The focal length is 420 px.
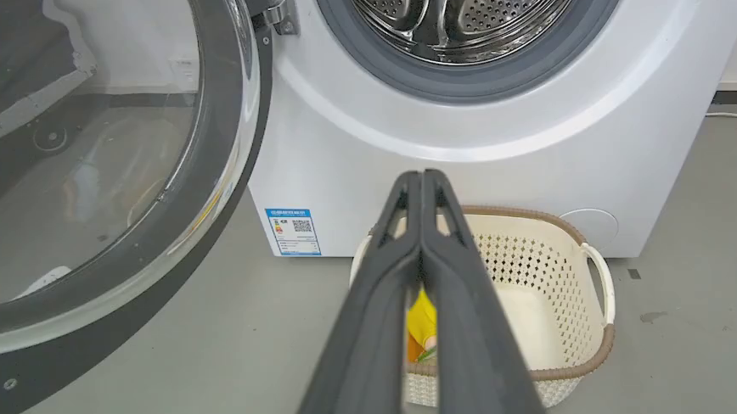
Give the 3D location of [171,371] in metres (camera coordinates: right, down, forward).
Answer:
(-0.277, 0.232, 0.657)

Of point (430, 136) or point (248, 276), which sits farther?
point (248, 276)

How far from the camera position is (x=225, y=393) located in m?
0.621

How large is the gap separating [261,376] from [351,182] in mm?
296

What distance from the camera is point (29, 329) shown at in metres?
0.258

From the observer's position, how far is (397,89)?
50.4 centimetres

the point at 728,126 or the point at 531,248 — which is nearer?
the point at 531,248

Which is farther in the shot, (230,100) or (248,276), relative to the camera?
(248,276)

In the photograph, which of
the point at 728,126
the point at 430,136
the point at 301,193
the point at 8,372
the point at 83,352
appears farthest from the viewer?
the point at 728,126

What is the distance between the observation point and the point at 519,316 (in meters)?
0.620

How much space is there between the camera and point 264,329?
68.2 cm

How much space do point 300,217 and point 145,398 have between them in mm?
314

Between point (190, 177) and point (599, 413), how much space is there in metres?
0.552

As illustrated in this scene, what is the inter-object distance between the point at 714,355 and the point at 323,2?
0.706 meters

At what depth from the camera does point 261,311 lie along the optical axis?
70.6cm

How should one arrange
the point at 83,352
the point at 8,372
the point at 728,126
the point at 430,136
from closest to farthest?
the point at 8,372
the point at 83,352
the point at 430,136
the point at 728,126

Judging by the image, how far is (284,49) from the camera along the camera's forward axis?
19.19 inches

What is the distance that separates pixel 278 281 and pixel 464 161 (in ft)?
1.277

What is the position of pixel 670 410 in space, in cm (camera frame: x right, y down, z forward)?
(38.7, 26.7, 50.3)

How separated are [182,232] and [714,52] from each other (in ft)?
1.812

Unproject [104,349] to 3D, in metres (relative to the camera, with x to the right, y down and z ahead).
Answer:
(-0.219, 0.118, 0.388)

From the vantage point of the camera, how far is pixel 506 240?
606mm

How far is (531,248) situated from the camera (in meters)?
0.602
